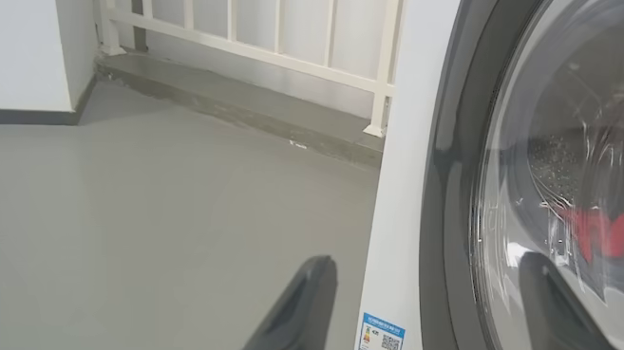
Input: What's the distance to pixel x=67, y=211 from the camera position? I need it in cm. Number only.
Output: 109.1
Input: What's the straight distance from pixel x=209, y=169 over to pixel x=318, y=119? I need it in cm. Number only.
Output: 33.9
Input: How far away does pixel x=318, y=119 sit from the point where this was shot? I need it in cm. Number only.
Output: 140.8
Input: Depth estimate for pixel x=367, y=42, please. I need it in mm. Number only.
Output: 1229
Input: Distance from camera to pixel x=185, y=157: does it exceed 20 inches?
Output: Yes
